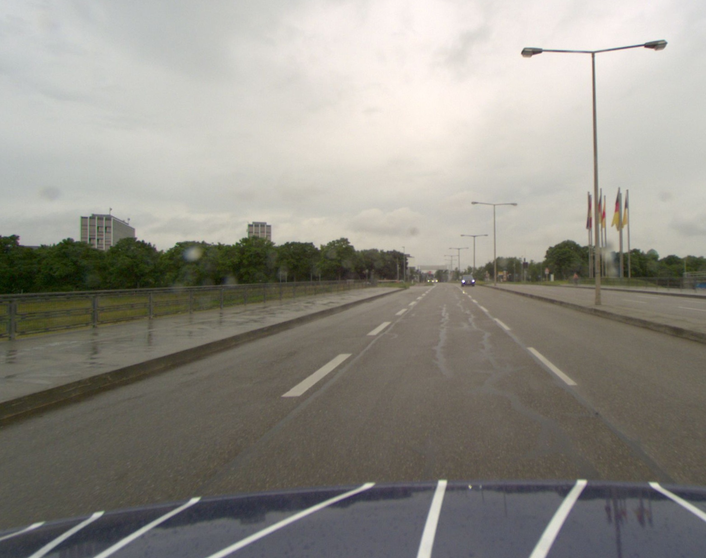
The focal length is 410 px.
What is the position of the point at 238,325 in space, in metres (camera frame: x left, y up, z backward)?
(3.56, -1.52, -14.88)

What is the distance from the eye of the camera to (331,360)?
8.94 meters

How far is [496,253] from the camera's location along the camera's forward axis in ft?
158

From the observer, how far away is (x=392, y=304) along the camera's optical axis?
81.3ft

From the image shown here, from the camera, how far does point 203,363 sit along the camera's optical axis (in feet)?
32.5

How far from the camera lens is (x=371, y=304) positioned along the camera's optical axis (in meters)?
26.0

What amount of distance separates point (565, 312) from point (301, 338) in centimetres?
1071

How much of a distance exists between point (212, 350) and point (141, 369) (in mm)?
2061

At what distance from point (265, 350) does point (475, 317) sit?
28.3 feet

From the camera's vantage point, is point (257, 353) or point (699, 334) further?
point (257, 353)

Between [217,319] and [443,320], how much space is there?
8.46 metres

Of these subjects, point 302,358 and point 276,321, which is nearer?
point 302,358

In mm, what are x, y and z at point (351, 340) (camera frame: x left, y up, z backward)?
(-105, -1673, -11632)

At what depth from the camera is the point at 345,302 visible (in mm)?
24997

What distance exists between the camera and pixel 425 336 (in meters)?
11.2

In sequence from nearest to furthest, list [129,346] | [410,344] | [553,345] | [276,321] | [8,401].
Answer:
[8,401] → [553,345] → [410,344] → [129,346] → [276,321]

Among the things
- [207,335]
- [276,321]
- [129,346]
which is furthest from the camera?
[276,321]

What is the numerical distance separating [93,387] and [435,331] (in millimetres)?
7919

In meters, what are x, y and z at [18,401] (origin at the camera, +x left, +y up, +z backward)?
(4.30, -1.63, -6.69)

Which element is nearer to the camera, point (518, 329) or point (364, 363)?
point (364, 363)

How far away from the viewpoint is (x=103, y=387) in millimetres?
7499

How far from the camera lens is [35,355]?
10407 mm

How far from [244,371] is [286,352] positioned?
1970 mm
